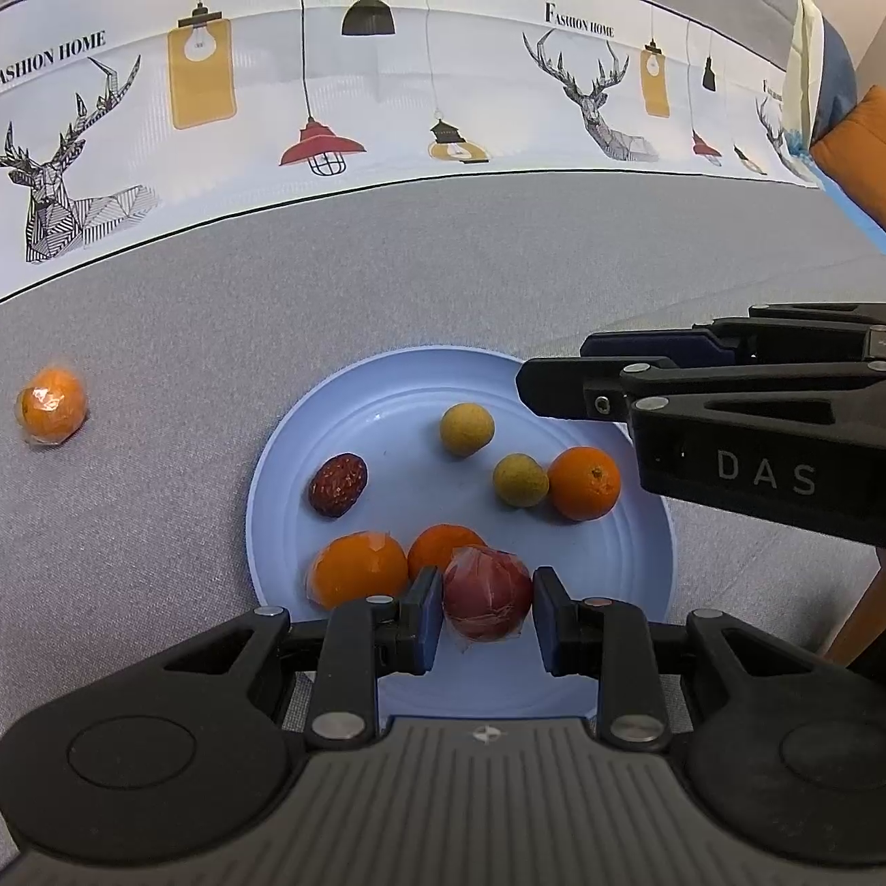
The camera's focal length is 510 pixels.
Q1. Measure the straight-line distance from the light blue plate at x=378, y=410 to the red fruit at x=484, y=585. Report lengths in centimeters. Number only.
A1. 14.7

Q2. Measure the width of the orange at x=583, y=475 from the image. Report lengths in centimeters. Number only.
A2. 3.5

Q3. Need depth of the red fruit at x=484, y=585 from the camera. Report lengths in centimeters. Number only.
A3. 13.7

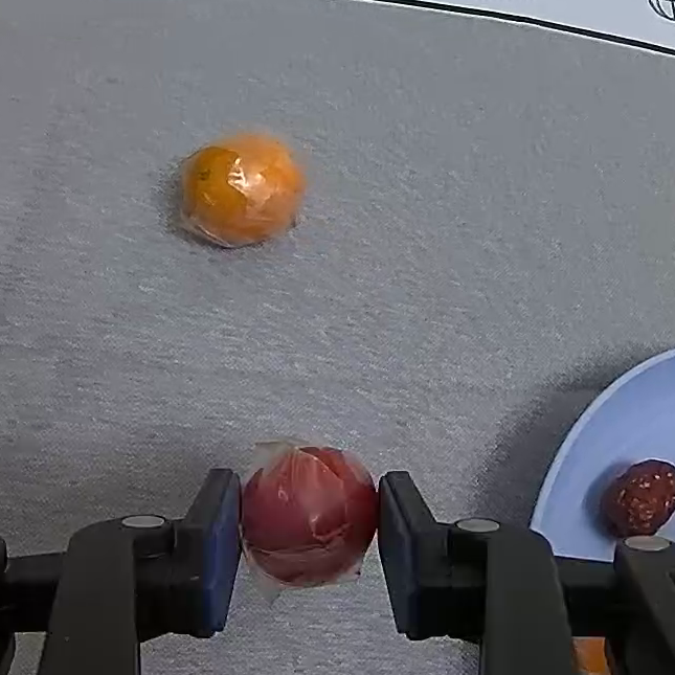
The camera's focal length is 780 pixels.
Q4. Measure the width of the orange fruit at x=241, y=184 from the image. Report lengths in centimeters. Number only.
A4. 4.2

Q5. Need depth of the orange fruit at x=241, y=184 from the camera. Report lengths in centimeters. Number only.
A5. 25.6

